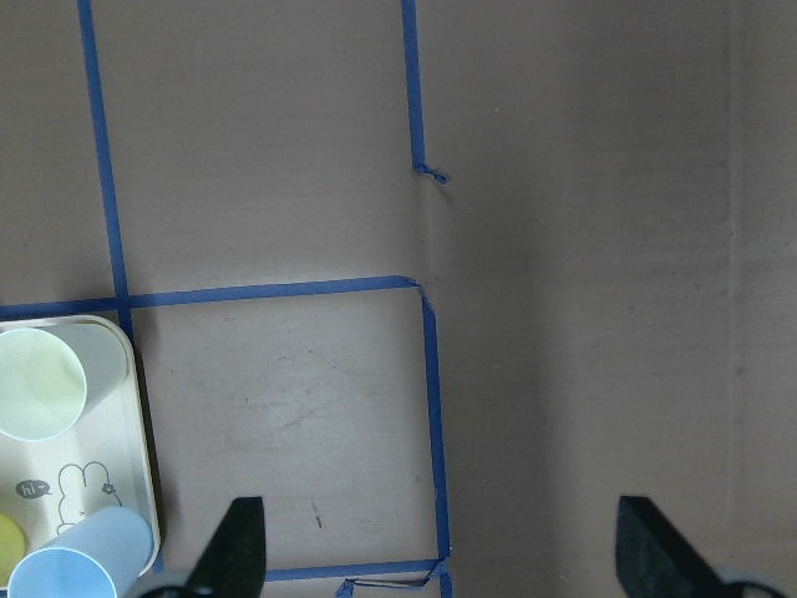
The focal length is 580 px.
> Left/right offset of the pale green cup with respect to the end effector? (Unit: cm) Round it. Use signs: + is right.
-30
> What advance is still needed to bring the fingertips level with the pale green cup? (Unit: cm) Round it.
30
